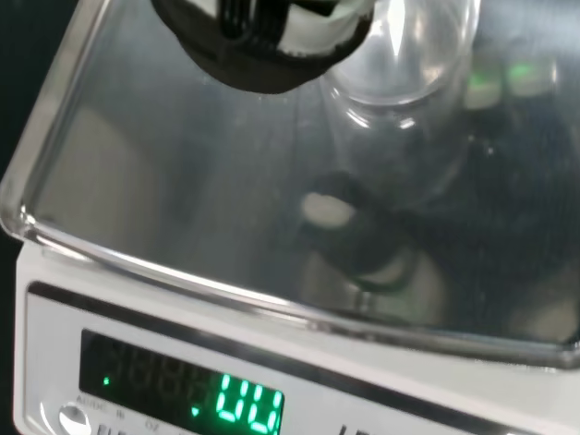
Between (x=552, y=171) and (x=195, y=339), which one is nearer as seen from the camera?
(x=552, y=171)

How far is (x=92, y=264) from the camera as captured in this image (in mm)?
194

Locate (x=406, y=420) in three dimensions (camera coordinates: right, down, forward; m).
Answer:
(0.034, 0.060, 0.166)

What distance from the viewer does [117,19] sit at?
20.4cm

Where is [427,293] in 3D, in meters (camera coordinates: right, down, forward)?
(0.037, 0.021, 0.154)

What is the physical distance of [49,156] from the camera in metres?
0.190

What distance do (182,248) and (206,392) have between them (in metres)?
0.051

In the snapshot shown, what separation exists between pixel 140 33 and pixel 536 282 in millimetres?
152

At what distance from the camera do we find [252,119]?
18.4 cm

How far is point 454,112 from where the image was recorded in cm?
16.9

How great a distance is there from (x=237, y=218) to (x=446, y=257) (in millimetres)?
63

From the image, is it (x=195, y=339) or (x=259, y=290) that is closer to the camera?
(x=259, y=290)

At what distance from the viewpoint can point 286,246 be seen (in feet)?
0.550

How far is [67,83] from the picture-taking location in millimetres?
196

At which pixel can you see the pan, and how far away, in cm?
(161, 190), 18.2 cm

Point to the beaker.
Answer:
[402, 99]

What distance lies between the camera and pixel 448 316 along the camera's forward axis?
150mm

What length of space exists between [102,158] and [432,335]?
0.391ft
